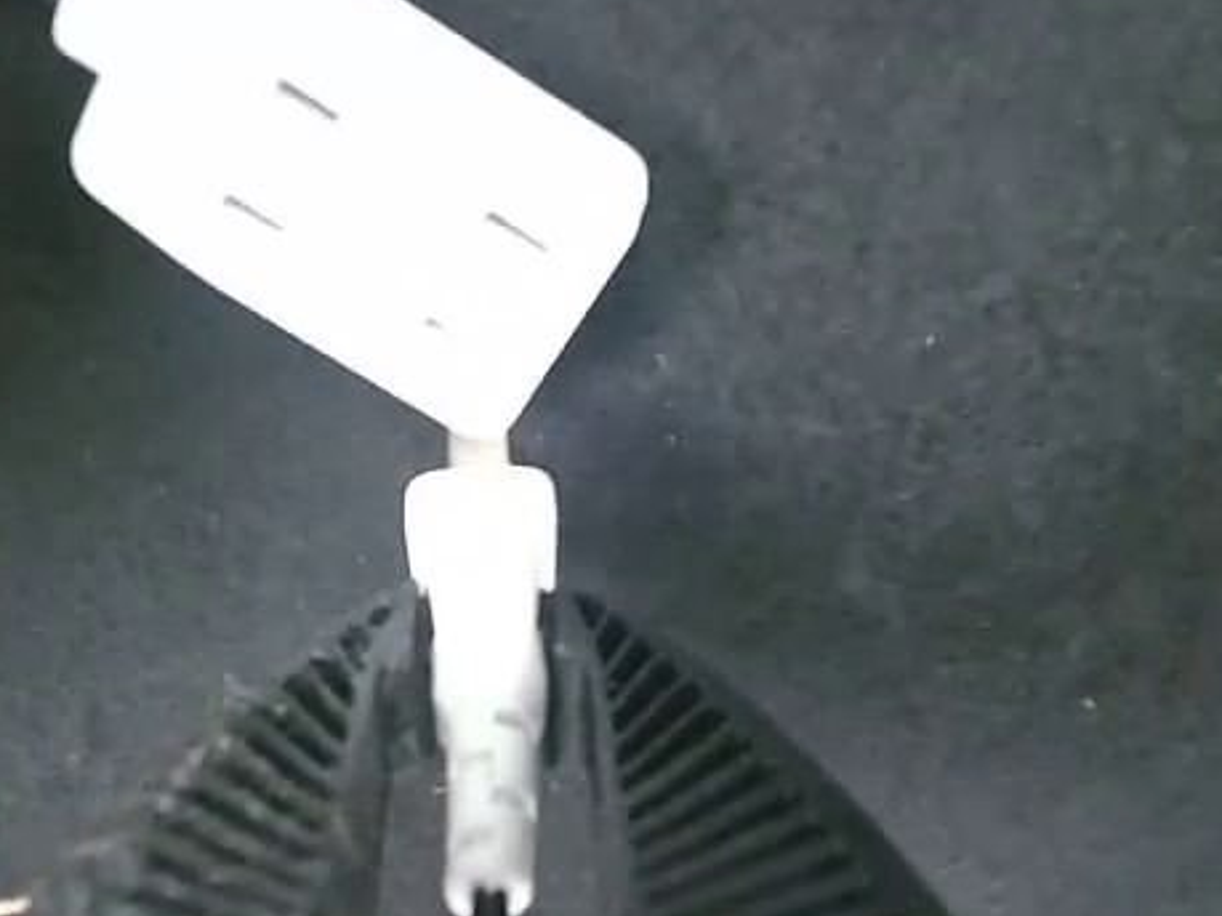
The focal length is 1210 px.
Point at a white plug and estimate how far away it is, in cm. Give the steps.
Position in the image: (477, 616)
Edge pixels: (481, 459), (481, 888)
Apparent size = 888 − 459 = 429 px
Physical size ≈ 4.3 cm
Distance = focal length × physical size ÷ apparent size = 1210 × 4.3 ÷ 429 = 12.1 cm
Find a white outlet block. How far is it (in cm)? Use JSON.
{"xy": [352, 206], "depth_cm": 11.4}
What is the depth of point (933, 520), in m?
0.14
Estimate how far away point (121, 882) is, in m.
0.09
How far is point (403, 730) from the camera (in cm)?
11.8
